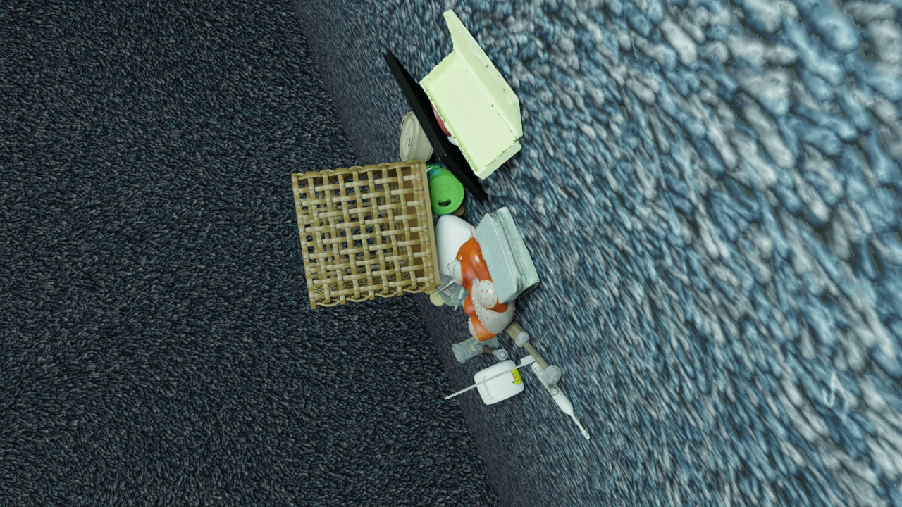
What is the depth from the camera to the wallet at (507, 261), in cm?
97.0
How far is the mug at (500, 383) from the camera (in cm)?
135.8
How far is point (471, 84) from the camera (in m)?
0.778
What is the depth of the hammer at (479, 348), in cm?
133.7
